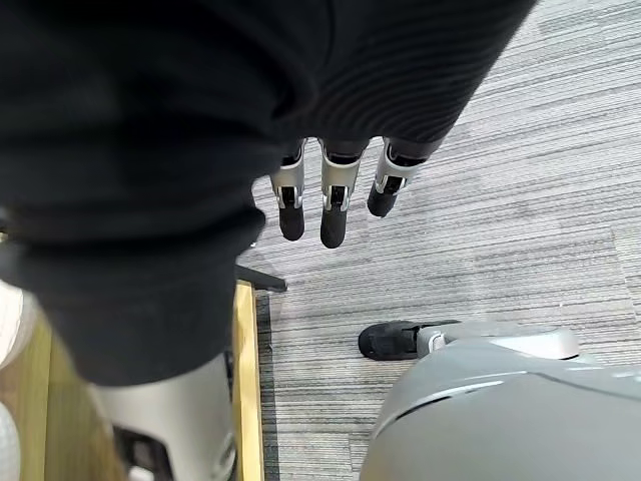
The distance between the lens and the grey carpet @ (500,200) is 50 centimeters.
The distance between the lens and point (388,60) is 6 centimeters.
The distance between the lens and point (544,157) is 50 centimeters.
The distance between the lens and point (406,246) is 54 centimeters.
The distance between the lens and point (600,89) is 49 centimeters.
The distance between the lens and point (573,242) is 46 centimeters.
